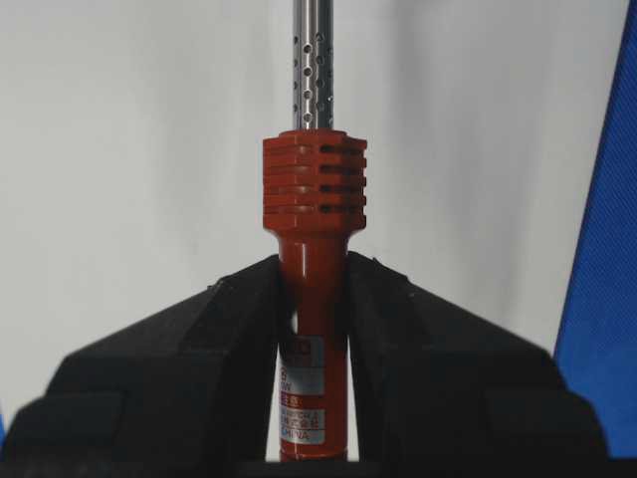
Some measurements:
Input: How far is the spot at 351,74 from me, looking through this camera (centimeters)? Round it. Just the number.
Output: 22
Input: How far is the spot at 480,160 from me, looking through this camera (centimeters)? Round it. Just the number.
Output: 23
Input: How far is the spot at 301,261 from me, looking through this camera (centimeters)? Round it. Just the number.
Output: 15
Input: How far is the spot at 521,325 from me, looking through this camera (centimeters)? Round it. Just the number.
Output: 27
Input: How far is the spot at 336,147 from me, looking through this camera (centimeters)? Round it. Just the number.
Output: 15
